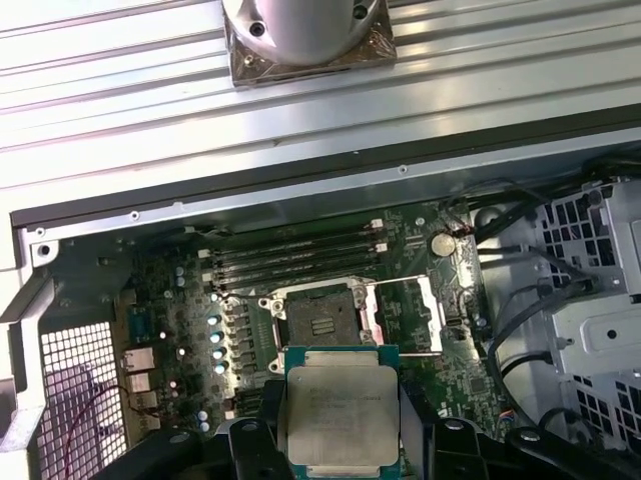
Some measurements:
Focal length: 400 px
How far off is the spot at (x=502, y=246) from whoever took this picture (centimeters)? Its depth is about 36.1 cm.
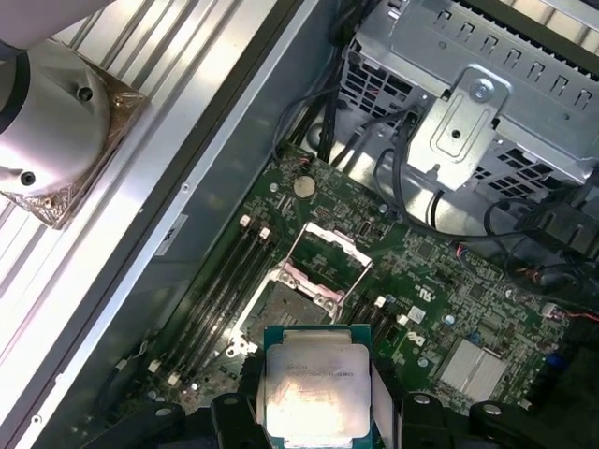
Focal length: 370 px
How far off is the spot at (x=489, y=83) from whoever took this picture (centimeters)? Its depth is about 26.0 cm.
